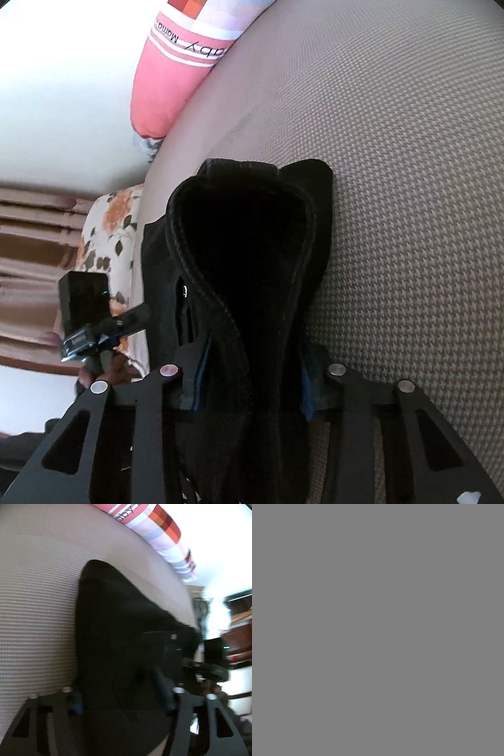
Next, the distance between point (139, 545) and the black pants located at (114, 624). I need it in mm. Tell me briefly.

Just about 318 mm.

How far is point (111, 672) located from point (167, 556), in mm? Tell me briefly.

Around 534 mm, point to point.

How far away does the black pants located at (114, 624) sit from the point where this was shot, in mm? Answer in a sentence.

I'd estimate 144 mm.

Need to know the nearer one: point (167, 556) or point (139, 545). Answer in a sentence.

Point (139, 545) is nearer the lens.

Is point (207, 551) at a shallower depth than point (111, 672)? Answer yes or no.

No.

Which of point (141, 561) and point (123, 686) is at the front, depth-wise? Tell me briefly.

Looks like point (123, 686).

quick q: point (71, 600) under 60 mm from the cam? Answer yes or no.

No.

